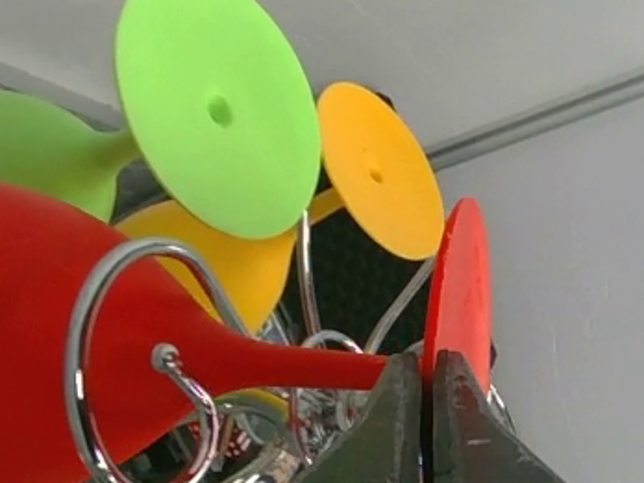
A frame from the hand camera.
Along the optical axis, what's the offset from point <517, 456> to point <602, 278>? -> 84.7 centimeters
How far apart, point to point, are point <26, 356> and point <517, 456>? -> 9.6 centimeters
So how far away from us is point <0, 269> in this picture? -> 15.5 centimeters
